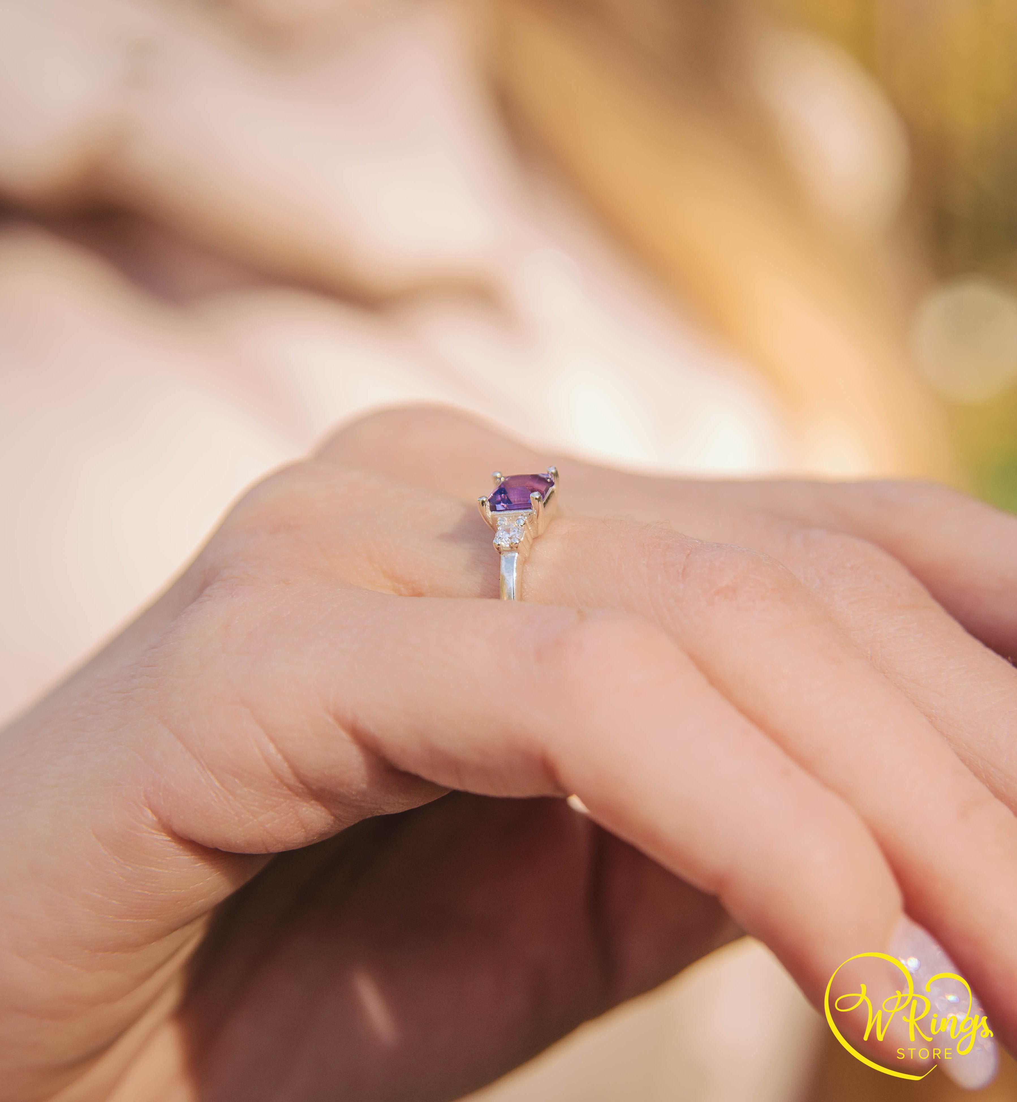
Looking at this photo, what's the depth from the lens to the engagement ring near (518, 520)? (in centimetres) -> approximately 9.1 cm
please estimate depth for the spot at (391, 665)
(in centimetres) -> approximately 7.8 cm
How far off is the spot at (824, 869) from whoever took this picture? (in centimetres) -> approximately 6.9 cm
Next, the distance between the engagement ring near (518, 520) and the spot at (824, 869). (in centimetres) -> approximately 3.8 cm
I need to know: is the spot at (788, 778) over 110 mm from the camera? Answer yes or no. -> no
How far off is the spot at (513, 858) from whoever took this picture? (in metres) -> approximately 0.116 m
